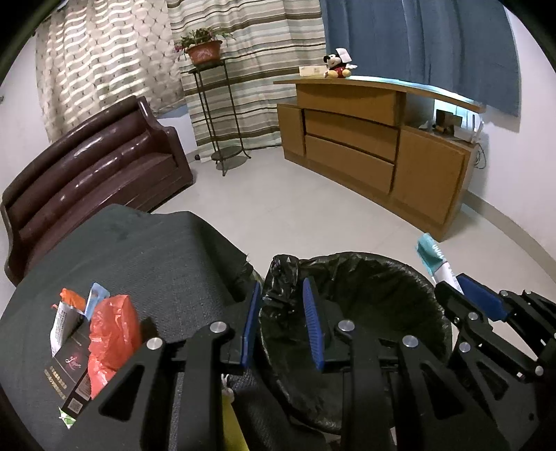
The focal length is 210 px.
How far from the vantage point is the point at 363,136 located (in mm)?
882

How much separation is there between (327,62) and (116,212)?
3.946 feet

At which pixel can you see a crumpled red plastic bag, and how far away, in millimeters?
(113, 333), 84 millimeters

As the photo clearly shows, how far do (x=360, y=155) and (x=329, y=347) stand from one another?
1057 mm

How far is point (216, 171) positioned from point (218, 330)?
1.748m

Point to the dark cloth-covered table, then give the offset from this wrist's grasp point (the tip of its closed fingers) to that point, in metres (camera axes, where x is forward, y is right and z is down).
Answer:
(156, 264), offset (0.056, -0.125, -0.002)

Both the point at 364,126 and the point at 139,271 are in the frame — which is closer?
the point at 139,271

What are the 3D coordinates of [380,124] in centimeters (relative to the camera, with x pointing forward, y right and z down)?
(75.9, 42.3, -46.1)

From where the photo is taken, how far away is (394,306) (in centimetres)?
26.4

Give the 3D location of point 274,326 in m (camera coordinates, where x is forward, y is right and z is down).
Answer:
(0.220, -0.008, 0.104)

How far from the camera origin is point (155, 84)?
1310 mm

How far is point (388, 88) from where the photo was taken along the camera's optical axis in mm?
585

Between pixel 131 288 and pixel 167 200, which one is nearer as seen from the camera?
pixel 131 288

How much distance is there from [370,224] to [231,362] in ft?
3.277

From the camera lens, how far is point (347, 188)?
1.195 meters

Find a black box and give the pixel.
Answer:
[71,375]

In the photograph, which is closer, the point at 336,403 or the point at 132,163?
the point at 336,403

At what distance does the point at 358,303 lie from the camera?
0.284 m

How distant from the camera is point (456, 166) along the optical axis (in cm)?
55.3

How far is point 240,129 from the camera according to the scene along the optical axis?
64.53 inches
